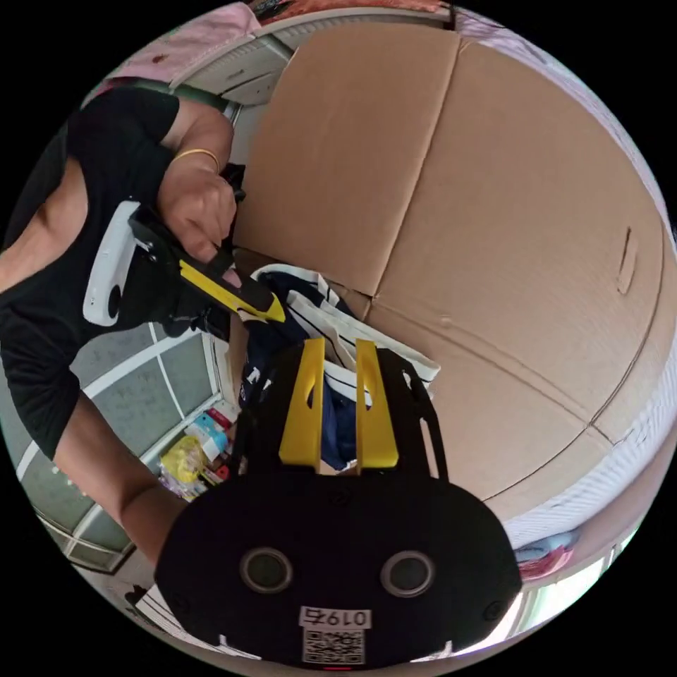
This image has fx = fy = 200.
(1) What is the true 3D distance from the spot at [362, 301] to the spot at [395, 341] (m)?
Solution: 0.073 m
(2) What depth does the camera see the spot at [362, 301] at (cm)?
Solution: 27.9 cm
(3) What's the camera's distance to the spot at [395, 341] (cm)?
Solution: 26.9 cm
